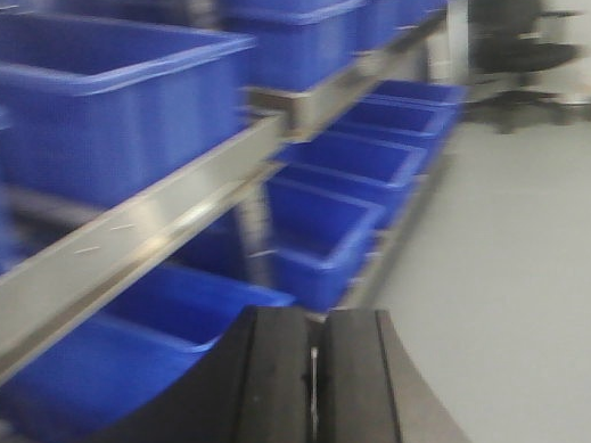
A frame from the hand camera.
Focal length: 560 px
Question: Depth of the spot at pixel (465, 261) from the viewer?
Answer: ~1.98 metres

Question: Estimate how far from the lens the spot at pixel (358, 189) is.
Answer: ~1.76 metres

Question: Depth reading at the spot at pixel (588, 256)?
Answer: ~1.91 metres

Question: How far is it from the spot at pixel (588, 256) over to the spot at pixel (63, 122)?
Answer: ~1.77 metres

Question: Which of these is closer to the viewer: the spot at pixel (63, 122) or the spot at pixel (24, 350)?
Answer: The spot at pixel (24, 350)

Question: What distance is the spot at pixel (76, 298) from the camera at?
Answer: ~0.63 metres

